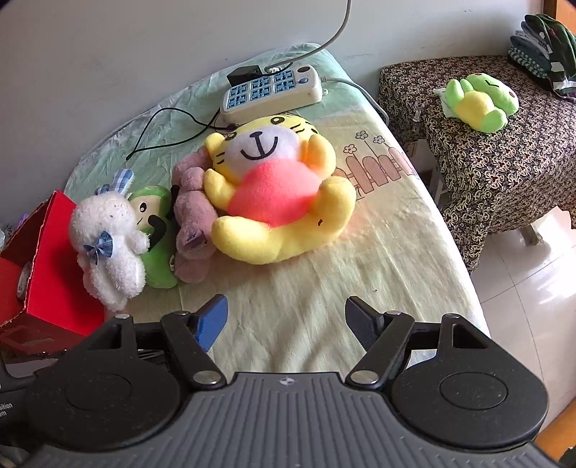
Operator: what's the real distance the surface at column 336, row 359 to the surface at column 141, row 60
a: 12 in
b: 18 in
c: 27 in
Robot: c
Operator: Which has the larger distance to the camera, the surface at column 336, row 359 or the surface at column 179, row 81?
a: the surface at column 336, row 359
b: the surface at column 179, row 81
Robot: b
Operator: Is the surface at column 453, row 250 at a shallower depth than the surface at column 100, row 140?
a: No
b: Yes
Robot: b
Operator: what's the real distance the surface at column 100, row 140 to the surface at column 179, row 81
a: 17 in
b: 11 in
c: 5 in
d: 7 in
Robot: b
